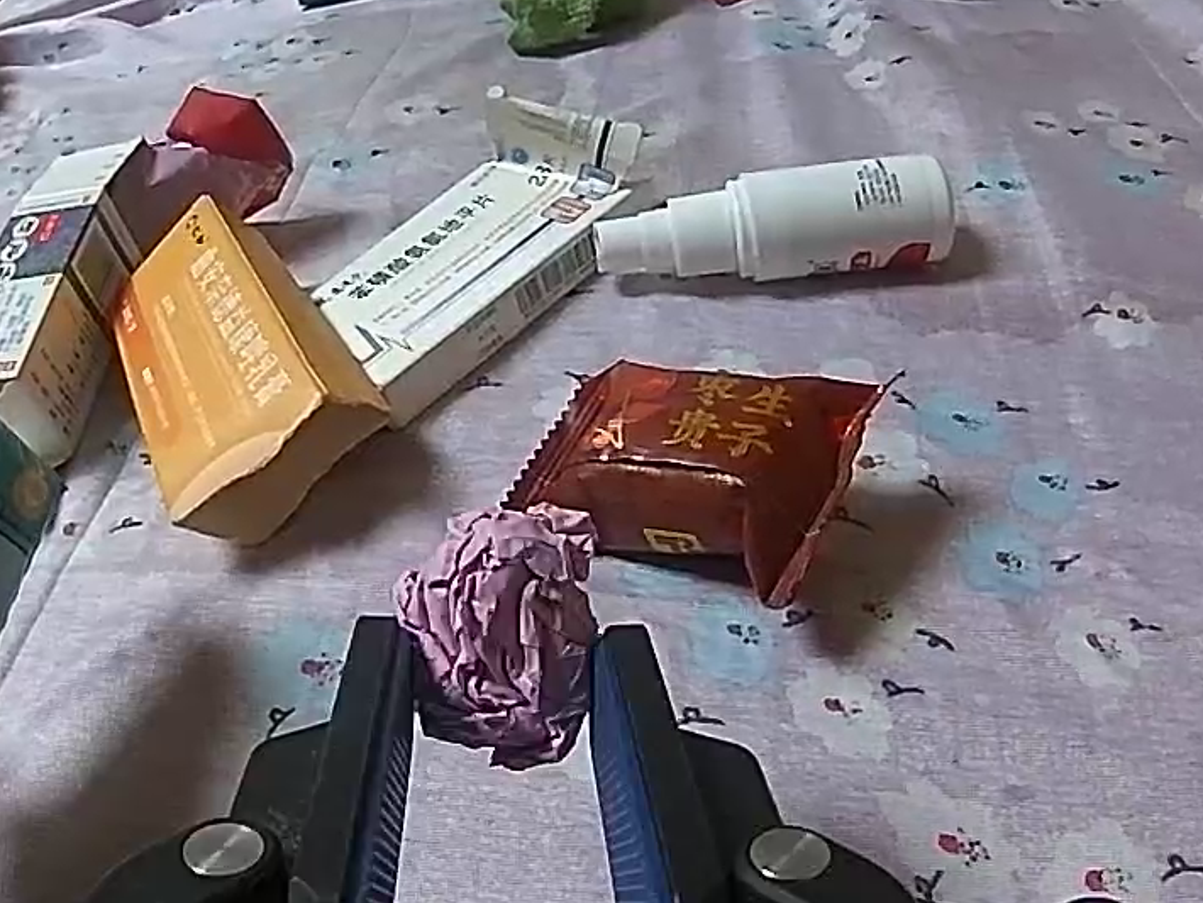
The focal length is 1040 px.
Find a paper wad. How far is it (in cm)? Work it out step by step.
Position in the image: (502, 646)
Opposite edges: (414, 641), (597, 631)
Size in pixels = sqrt((597 - 414)^2 + (641 - 631)^2) = 183 px
Physical size: about 2.1 cm
Distance = focal length * physical size / size in pixels = 1040 * 2.1 / 183 = 11.9 cm
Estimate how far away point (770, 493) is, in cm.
18.1
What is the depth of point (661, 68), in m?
0.391
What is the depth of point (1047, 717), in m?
0.162
